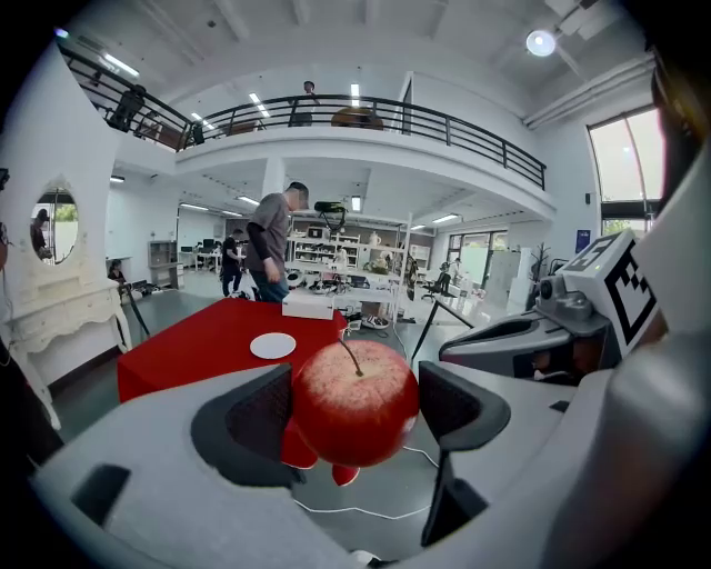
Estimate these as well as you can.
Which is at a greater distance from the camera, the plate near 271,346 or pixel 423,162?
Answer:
pixel 423,162
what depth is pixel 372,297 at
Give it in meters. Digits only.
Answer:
2.725
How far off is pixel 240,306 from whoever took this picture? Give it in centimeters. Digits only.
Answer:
79.7
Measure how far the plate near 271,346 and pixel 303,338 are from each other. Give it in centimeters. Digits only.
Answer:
12.8
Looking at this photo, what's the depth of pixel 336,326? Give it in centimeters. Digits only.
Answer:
74.1
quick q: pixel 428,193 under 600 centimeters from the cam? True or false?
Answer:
true
